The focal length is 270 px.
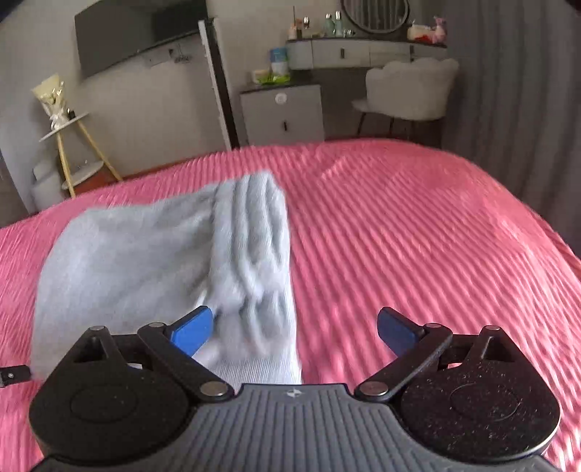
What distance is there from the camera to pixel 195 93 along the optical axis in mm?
1463

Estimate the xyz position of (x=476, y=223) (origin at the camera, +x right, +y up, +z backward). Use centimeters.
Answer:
(23.5, 3.4, -30.7)

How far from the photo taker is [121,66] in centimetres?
121.9

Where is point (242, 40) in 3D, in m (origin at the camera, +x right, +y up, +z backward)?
(-0.331, 1.226, -1.240)

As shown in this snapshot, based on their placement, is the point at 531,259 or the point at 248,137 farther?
the point at 248,137

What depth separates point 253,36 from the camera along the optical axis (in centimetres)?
123.1

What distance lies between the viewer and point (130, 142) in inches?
61.85

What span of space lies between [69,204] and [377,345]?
70.3 centimetres

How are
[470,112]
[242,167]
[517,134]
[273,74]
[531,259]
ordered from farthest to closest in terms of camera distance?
[273,74]
[470,112]
[517,134]
[242,167]
[531,259]

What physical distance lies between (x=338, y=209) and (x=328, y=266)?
0.104m

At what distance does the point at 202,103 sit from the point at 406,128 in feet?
4.247

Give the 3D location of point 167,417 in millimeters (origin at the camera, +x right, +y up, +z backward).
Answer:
(-27, -35, -44)

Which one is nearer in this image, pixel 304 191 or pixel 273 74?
pixel 304 191

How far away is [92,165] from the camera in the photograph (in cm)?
155.9

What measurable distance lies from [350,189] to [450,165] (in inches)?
8.73

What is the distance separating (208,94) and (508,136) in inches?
67.08

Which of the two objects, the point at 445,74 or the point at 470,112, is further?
the point at 470,112

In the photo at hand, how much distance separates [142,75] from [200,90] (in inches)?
17.52

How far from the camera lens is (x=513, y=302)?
0.214 metres

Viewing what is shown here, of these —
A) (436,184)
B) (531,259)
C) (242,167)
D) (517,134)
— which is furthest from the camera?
(517,134)

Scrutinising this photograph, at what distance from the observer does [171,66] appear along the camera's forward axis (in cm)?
132.0

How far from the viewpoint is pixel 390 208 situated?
1.149ft

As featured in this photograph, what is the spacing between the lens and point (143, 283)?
213 millimetres
